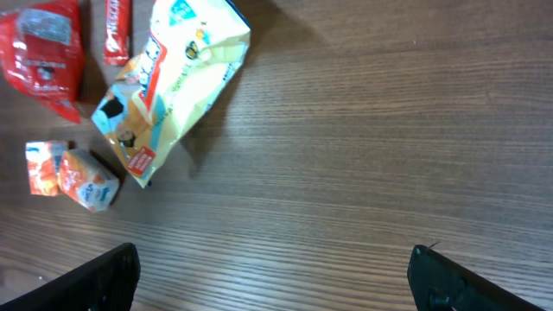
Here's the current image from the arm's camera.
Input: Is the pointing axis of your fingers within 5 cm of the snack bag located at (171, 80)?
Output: no
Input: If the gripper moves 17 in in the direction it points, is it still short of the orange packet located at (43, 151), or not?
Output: no
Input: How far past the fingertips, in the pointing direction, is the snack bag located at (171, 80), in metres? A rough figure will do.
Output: 0.18 m
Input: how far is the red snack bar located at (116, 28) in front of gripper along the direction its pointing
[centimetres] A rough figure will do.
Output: 27 cm
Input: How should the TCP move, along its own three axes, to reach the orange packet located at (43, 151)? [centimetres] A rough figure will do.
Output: left: 30 cm, then down: 7 cm, then forward: 25 cm
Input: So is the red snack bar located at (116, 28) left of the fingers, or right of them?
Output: left
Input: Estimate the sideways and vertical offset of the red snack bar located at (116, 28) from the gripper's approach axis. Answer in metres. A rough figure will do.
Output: left: 0.18 m, then up: 0.07 m
